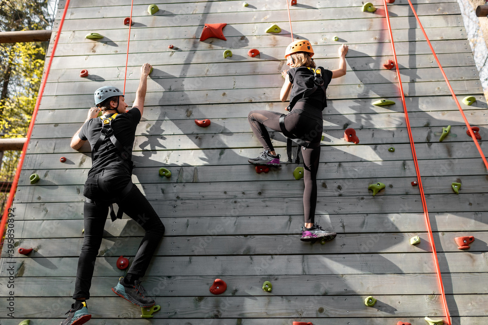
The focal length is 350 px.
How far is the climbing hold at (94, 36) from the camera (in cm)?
336.9
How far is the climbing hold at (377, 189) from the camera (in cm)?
268.0
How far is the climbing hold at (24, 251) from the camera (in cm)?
268.8
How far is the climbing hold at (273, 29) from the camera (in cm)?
325.8
